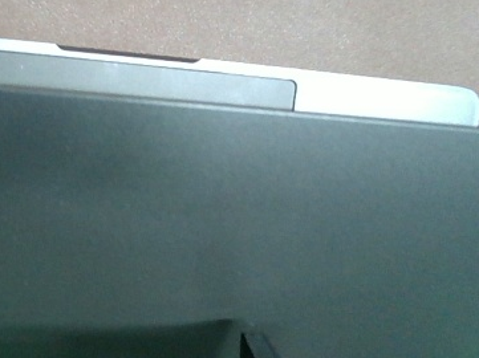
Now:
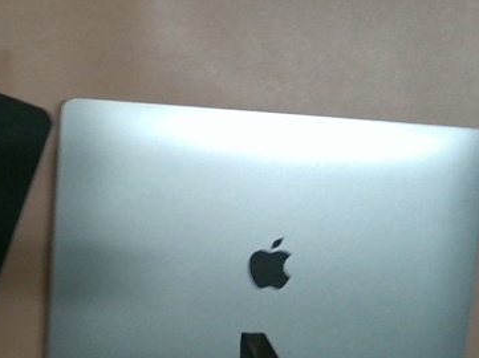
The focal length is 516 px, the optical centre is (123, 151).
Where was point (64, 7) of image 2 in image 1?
out of view
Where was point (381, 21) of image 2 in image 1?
out of view
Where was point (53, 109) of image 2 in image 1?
out of view
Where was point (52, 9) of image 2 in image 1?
out of view
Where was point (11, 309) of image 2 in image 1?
out of view
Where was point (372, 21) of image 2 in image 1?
out of view
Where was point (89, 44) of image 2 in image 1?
out of view
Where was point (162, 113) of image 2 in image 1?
out of view
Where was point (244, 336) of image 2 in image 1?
on the gripper
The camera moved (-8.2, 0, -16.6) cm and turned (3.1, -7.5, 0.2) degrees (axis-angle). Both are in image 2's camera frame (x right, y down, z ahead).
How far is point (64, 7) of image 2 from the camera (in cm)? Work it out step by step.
In image 1: out of view, so can't triangulate
Estimated depth ~ 35.6 cm
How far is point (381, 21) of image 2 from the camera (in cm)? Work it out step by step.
In image 1: out of view, so can't triangulate
Estimated depth ~ 36.1 cm
